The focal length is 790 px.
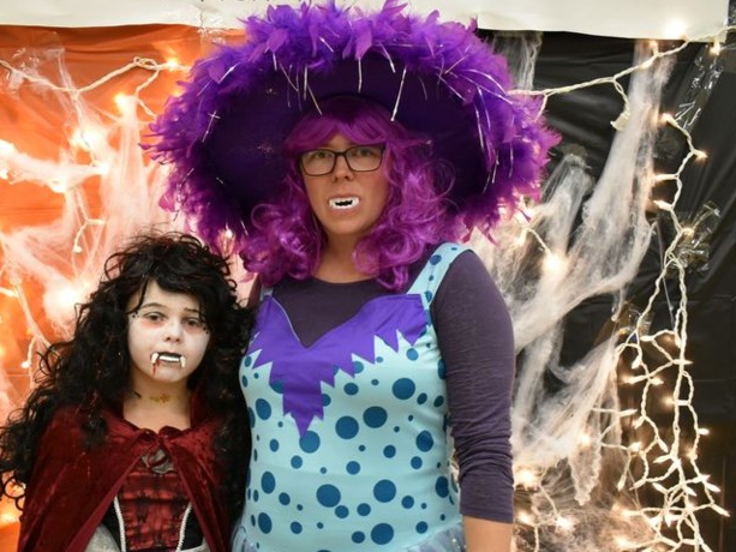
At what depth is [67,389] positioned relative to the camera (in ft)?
4.55

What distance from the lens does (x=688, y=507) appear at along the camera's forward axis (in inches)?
84.0

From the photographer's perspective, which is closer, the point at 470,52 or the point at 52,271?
the point at 470,52

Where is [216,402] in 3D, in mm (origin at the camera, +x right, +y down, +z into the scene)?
(-278, 233, 1432)

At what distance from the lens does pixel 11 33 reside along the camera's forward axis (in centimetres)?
184

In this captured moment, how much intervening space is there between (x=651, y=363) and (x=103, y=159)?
1480mm

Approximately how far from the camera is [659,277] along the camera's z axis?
2.10 meters

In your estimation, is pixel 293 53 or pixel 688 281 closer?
pixel 293 53

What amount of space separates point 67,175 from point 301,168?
819 millimetres

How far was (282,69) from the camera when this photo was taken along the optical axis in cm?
124

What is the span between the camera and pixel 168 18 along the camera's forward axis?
73.1 inches

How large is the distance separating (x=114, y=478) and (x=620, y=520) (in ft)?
4.50

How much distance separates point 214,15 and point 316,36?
2.53ft

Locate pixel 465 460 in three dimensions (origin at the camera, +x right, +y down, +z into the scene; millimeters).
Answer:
(142, 272, 1180)

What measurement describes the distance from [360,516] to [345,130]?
2.00 ft

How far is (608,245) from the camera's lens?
208cm

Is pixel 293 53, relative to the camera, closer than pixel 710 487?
Yes

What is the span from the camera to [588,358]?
209 cm

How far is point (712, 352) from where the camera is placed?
83.9 inches

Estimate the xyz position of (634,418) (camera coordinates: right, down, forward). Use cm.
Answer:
(68, 37, 211)

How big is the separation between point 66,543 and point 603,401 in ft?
4.51
